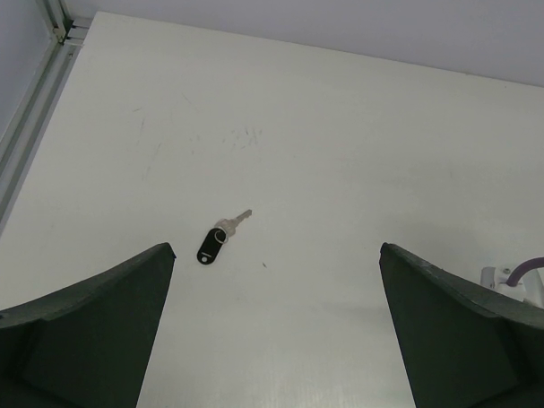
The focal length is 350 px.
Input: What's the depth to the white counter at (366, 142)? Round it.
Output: 55 cm
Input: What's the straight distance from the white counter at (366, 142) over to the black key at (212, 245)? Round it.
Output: 29 cm
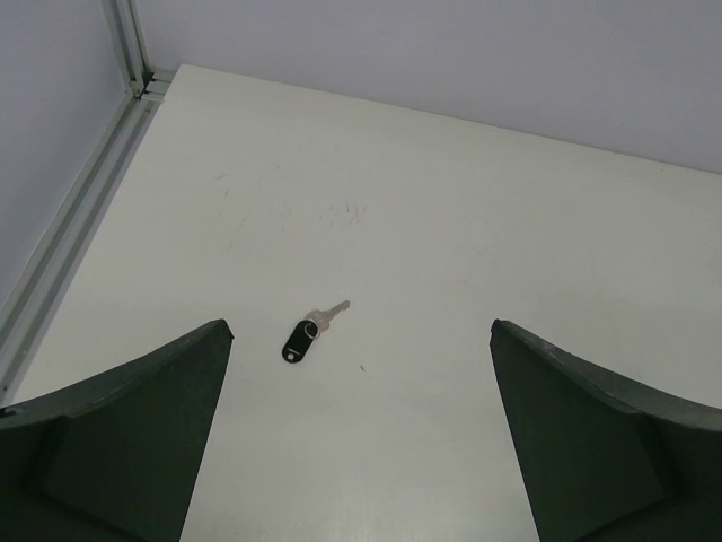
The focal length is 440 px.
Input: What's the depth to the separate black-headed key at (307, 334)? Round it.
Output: 44 cm
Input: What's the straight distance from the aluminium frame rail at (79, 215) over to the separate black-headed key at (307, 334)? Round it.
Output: 31 cm
